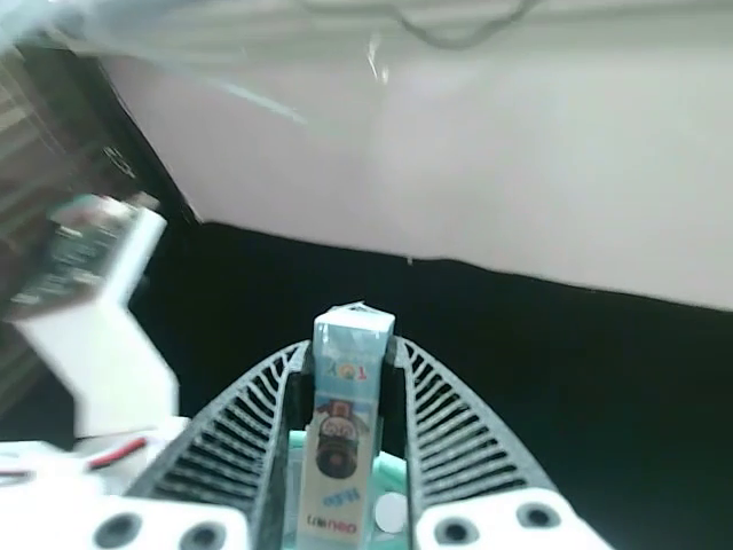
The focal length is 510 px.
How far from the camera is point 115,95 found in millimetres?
610

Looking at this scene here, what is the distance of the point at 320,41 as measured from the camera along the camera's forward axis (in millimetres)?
407

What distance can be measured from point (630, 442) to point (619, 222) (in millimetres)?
165

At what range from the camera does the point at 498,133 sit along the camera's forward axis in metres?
0.396

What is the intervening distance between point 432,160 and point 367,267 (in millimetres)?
150

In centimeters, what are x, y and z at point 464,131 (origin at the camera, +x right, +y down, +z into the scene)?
(6.7, -11.4, 40.8)

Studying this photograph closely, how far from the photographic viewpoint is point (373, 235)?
1.837 feet

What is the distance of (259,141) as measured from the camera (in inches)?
21.16

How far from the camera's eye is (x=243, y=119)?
0.524 m

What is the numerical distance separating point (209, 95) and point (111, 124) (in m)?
0.173

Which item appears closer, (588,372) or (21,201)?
(588,372)

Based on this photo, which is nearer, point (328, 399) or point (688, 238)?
point (328, 399)

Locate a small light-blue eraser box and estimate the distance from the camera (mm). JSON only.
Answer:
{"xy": [341, 435], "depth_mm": 129}

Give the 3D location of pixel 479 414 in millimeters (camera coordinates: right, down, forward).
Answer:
(19, 27, 101)

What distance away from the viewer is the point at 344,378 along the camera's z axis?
12.7 cm

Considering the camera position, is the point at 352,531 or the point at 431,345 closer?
the point at 352,531

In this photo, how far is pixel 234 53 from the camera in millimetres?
439

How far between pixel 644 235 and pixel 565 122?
4.52 inches
